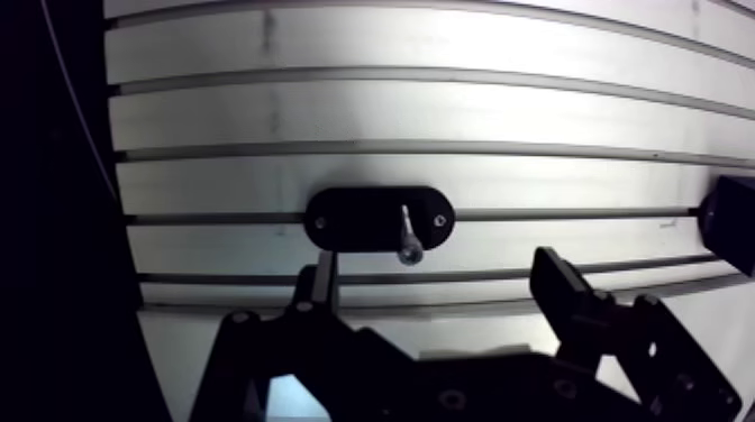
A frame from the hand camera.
range the black oval holder seen at (x=360, y=213) to the bolt seen at (x=408, y=238) (cm):
4.2
length (the black oval holder) (cm):
10.5
the bolt distance to camera (cm):
26.2
